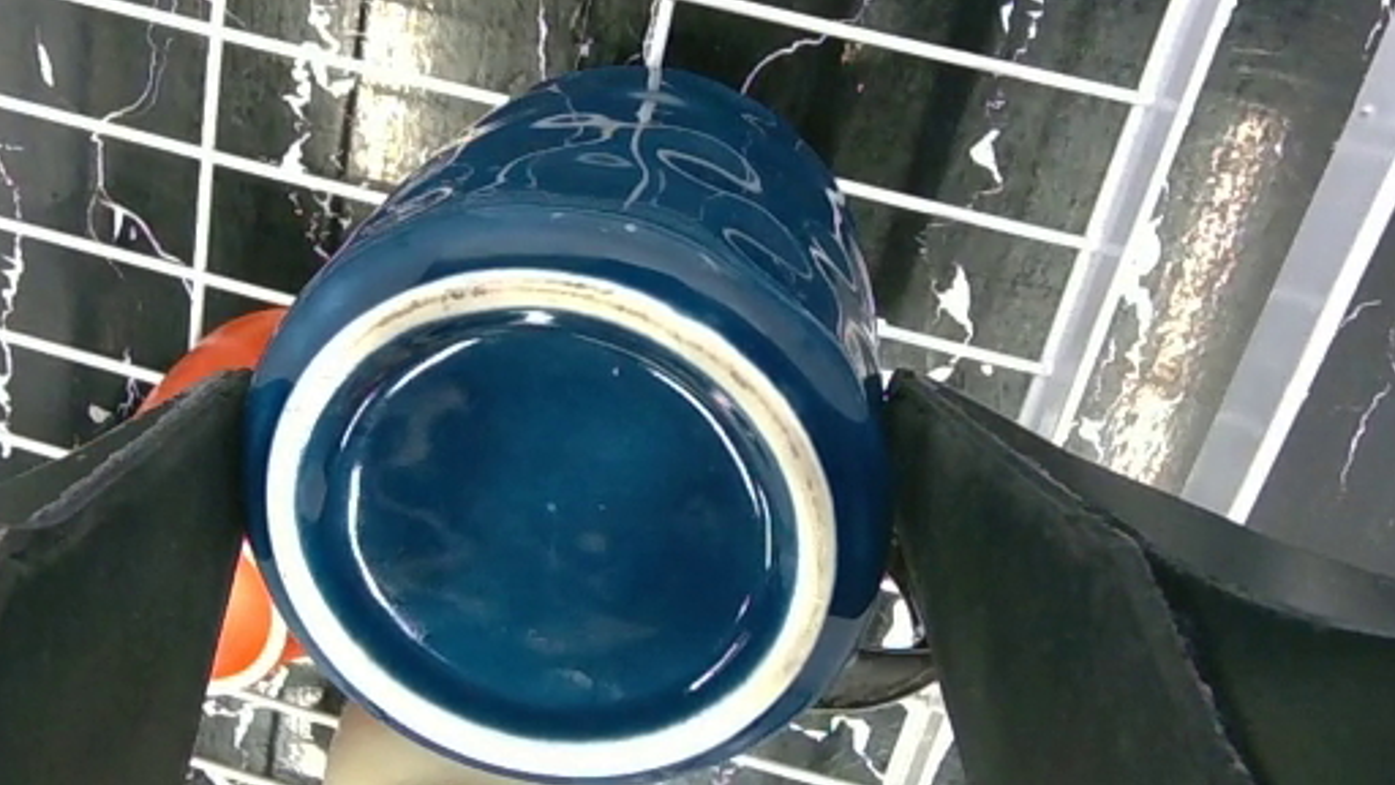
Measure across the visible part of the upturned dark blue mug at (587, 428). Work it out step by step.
Real size ≈ 7.7 cm
Opposite edges: (247, 460), (882, 402)
Size in the image = √((882 − 247)² + (460 − 402)²) = 638 px
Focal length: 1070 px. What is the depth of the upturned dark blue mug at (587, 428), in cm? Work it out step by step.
Depth = focal length × real size ÷ size in the image = 1070 × 7.7 ÷ 638 = 12.9 cm
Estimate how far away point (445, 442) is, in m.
0.12
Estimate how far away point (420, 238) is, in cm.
12.0
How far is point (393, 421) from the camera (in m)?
0.12
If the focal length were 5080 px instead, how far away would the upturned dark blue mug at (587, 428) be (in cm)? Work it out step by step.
Depth = focal length × real size ÷ size in the image = 5080 × 7.7 ÷ 638 = 61.3 cm
